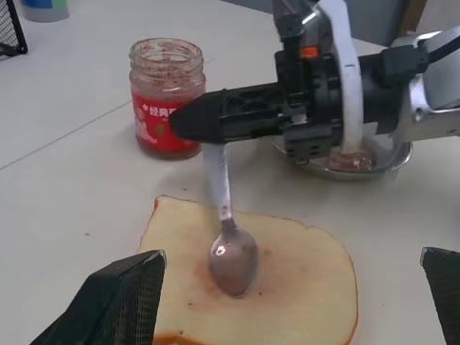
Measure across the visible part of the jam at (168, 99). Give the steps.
Real size ≈ 8.8 cm
Edge pixels: (166, 38), (170, 155)
Apparent size = √((170 − 166)² + (155 − 38)²) = 117 px
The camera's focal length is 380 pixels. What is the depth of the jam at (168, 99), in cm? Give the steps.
Depth = focal length × real size / apparent size = 380 × 8.8 / 117 = 28.6 cm
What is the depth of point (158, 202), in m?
0.251
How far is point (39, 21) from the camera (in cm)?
48.0
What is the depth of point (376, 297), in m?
0.228
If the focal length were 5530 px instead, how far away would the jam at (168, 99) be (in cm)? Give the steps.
Depth = focal length × real size / apparent size = 5530 × 8.8 / 117 = 415.9 cm
